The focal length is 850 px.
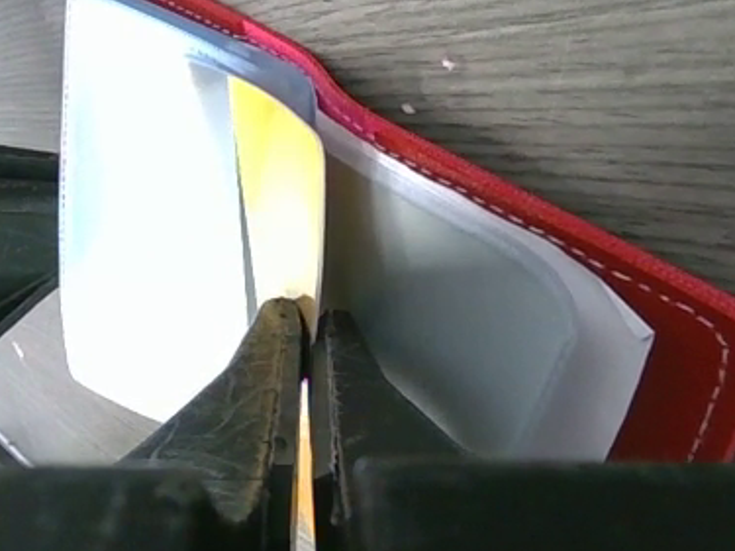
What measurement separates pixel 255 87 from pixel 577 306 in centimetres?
6.3

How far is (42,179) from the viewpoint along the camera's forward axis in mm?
205

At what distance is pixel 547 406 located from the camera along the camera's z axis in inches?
4.81

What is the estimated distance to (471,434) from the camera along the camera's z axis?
13.3 centimetres

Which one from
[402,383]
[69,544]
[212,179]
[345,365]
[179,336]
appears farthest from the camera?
[179,336]

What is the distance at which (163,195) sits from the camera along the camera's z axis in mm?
171

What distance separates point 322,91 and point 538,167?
0.041m

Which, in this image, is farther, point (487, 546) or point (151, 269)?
point (151, 269)

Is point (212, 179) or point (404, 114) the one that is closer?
point (404, 114)

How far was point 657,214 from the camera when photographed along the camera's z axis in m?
0.101

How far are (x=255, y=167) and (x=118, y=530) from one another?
0.119 meters

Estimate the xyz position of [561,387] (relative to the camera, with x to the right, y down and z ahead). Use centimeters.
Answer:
(2.7, 1.5, 12.0)

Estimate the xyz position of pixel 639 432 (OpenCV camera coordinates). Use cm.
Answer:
(3.6, 2.0, 11.4)

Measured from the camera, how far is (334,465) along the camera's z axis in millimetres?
83

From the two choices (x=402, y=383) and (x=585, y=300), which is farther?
(x=402, y=383)

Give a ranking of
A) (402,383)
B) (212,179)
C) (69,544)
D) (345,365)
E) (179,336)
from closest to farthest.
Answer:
(69,544) < (345,365) < (402,383) < (212,179) < (179,336)

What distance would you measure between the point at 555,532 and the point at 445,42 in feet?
0.300

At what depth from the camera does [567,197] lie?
0.110 meters

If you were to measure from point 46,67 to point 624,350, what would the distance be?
0.616ft

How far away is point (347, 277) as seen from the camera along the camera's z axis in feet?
0.478

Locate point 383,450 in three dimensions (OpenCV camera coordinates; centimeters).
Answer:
(0.1, 1.7, 8.6)

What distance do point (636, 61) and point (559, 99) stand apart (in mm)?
12

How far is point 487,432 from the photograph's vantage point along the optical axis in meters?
0.131
